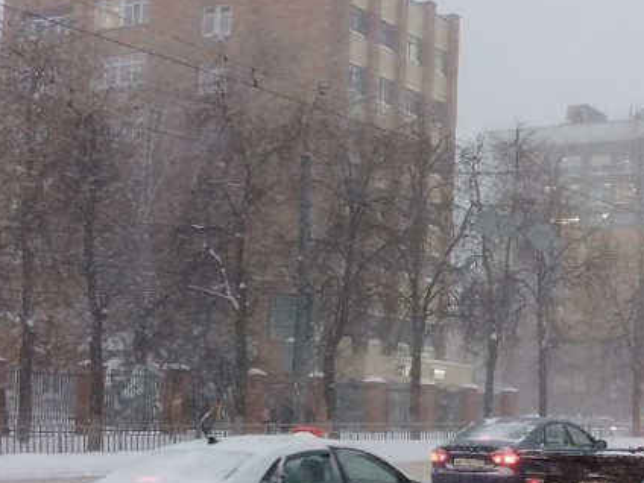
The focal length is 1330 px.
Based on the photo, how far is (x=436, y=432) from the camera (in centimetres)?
4964

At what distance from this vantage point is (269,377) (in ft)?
152

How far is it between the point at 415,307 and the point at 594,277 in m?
10.8

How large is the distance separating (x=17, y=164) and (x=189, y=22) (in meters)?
34.0

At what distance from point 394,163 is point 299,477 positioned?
121ft

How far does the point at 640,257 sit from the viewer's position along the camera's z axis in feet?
214

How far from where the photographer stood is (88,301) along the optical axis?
40428 mm

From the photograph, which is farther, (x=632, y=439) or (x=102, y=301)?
(x=632, y=439)

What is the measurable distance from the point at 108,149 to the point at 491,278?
1848 centimetres

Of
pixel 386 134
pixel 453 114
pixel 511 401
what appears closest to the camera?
pixel 386 134

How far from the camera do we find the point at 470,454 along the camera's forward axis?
20135mm

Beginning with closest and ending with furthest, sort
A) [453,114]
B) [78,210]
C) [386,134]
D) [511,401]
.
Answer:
[78,210]
[386,134]
[511,401]
[453,114]

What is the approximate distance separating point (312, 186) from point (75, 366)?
32.0ft

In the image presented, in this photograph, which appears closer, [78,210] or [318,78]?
[78,210]

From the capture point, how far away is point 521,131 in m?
56.2

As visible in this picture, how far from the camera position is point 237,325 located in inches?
1703

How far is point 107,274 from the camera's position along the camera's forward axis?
40.9 metres

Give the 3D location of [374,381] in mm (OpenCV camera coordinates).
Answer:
(2022, 5422, 51497)

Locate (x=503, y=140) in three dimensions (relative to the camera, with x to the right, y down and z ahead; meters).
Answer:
(7.66, -4.30, 56.10)

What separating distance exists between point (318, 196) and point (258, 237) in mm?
2763

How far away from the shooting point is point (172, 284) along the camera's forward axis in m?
43.3

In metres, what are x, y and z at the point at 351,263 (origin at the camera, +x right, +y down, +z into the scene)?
(1.04, 0.76, 46.20)

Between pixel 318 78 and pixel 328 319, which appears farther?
pixel 318 78
